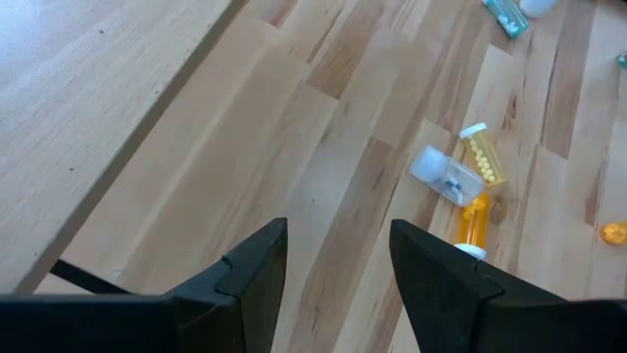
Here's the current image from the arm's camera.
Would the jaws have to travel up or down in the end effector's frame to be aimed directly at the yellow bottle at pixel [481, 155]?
Down.
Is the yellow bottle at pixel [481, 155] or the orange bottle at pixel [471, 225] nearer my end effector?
The orange bottle.
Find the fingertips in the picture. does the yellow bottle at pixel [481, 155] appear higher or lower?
Higher.
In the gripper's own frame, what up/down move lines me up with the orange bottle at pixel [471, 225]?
Down: 8.9 cm.
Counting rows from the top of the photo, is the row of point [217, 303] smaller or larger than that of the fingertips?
Larger.
